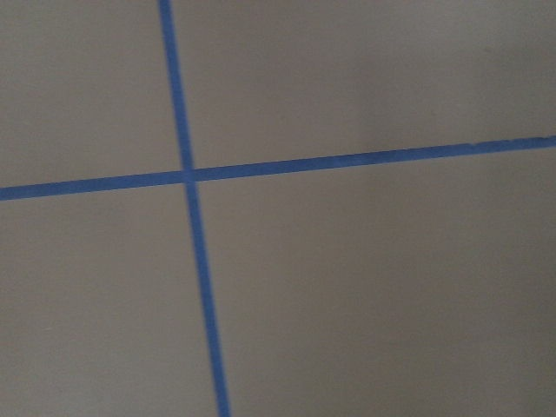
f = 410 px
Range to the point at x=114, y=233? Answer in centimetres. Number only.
33.3
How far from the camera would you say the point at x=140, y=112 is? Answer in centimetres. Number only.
33.4
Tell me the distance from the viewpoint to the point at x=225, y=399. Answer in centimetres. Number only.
33.5
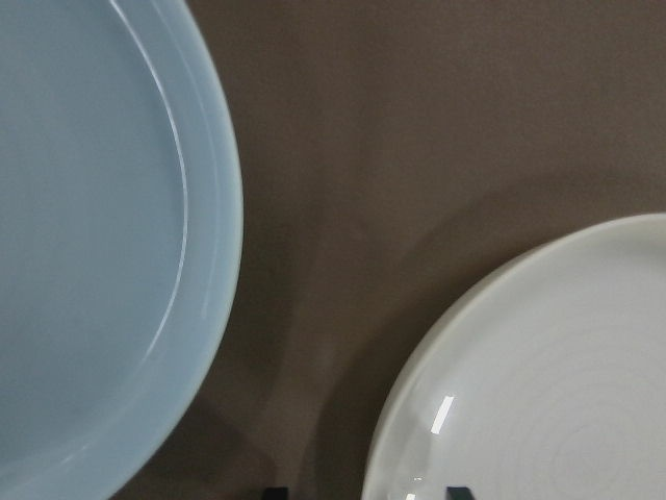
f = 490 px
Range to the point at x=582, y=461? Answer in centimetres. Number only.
17.4
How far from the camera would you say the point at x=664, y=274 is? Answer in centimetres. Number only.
16.6
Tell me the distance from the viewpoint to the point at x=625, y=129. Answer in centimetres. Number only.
16.0
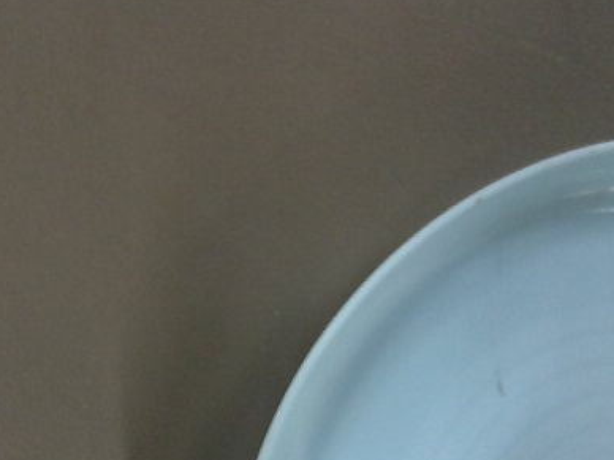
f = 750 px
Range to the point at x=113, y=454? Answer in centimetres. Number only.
15.6
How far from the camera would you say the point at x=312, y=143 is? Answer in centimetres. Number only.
16.6
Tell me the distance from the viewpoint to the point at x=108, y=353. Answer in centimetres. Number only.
15.6
